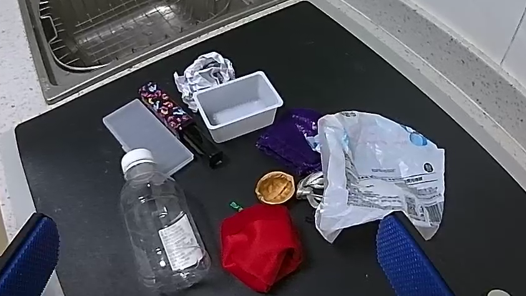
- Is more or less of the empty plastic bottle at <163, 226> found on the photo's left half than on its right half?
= more
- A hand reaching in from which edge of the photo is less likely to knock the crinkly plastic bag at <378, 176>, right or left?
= left
